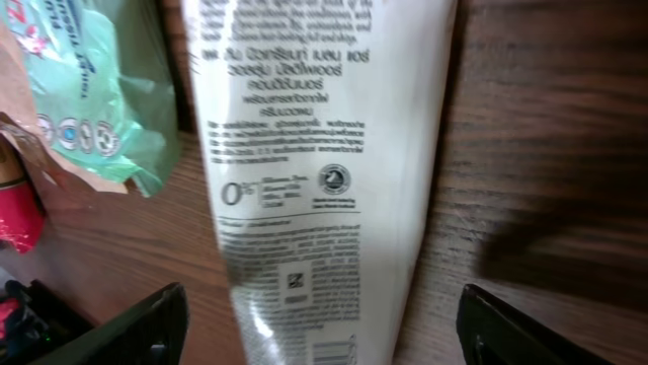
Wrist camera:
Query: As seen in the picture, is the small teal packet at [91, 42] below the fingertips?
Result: No.
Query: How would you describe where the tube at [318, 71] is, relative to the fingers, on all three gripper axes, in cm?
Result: Left: 0.0 cm, then up: 6.3 cm, then forward: 0.0 cm.
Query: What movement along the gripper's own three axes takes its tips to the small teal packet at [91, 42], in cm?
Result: Left: 8.6 cm, then up: 6.8 cm, then forward: 6.0 cm.
